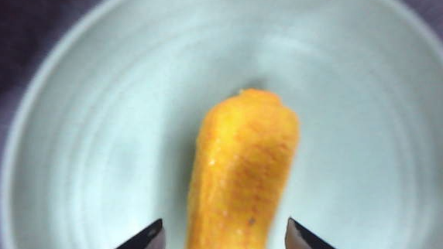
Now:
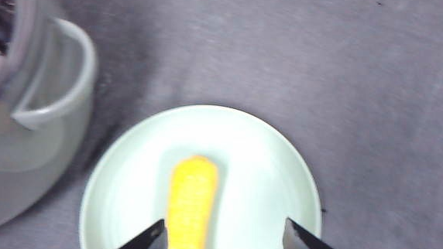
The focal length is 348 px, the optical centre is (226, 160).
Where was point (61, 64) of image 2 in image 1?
out of view
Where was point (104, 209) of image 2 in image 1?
[54, 181]
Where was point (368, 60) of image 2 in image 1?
out of view
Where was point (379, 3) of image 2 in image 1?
out of view
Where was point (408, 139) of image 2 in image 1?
out of view
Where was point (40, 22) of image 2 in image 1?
out of view
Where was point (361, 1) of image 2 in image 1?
out of view
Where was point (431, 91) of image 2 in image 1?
out of view
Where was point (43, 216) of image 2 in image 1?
out of view
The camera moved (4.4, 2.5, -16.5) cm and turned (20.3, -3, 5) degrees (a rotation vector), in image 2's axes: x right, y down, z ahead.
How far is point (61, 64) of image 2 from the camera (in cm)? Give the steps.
Match in image 1: out of view, so can't triangulate
Estimated depth ≈ 24.1 cm
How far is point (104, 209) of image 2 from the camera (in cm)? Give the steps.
Match in image 1: (54, 181)
Lens distortion: small
Corrected for the turn = (54, 181) rotated by (-20.3, 3, -5) degrees = (69, 327)
Disparity in y = 327 − 209 = 118 px
Pixels from centre = 327 − 160 = 167 px
Depth = (focal length × move down − pixels from centre × move ahead) / disparity = (348 × 2.5 − 167 × (-16.5)) / 118 = (870 − (-2755.5)) / 118 = 3625.5 / 118 = 30.7 cm
